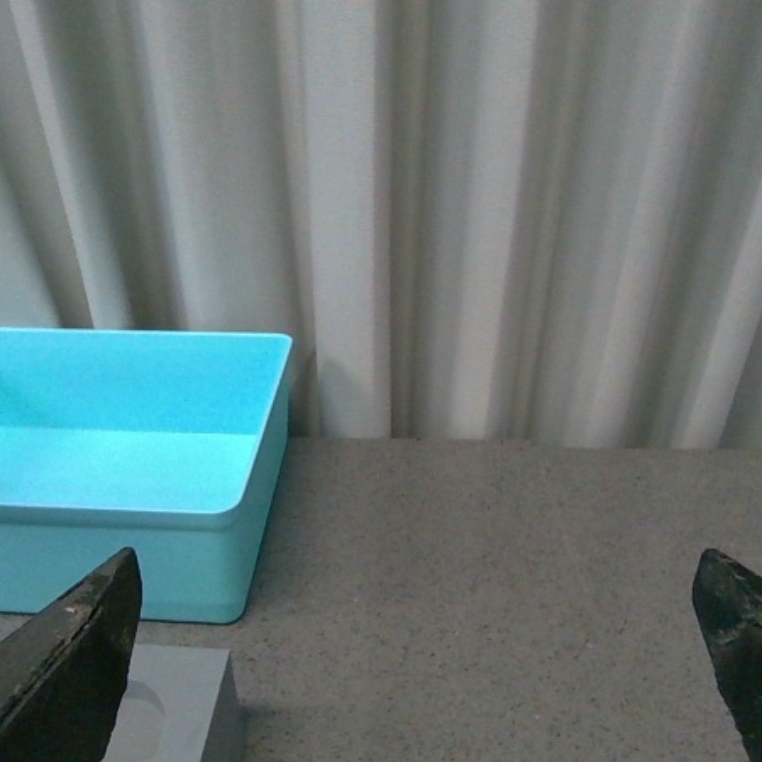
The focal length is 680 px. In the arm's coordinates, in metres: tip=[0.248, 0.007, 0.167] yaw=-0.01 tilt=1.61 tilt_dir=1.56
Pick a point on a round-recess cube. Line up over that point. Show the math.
Round-recess cube: at (170, 745)
Going straight down, the gripper lands: below the image
Gap right in the image ~ -0.086 m
Gap up in the image ~ 0.100 m
Image right, in the arm's axes = (cos(yaw), sin(yaw)) = (cos(-0.01), sin(-0.01)) = (1.000, -0.010)
Image up, in the arm's axes = (-sin(yaw), cos(yaw)) = (0.010, 1.000)
Move = gap right * image right + gap up * image up = -0.086 * (1.000, -0.010) + 0.100 * (0.010, 1.000) = (-0.085, 0.101) m
Target = tip + move = (0.248, 0.007) + (-0.085, 0.101) = (0.163, 0.108) m
Distance to move = sqrt((-0.085)**2 + 0.101**2) = 0.132 m
Lined up already (within 0.02 m)? 0.132 >= 0.02, so no
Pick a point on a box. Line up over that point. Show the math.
Box: at (44, 549)
Going straight down, the gripper lands: below the image
Gap right in the image ~ -0.194 m
Gap up in the image ~ 0.235 m
Image right, in the arm's axes = (cos(yaw), sin(yaw)) = (cos(-0.01), sin(-0.01)) = (1.000, -0.010)
Image up, in the arm's axes = (-sin(yaw), cos(yaw)) = (0.010, 1.000)
Move = gap right * image right + gap up * image up = -0.194 * (1.000, -0.010) + 0.235 * (0.010, 1.000) = (-0.192, 0.237) m
Target = tip + move = (0.248, 0.007) + (-0.192, 0.237) = (0.056, 0.244) m
Distance to move = sqrt((-0.192)**2 + 0.237**2) = 0.305 m
Lined up already (within 0.02 m)? 0.305 >= 0.02, so no
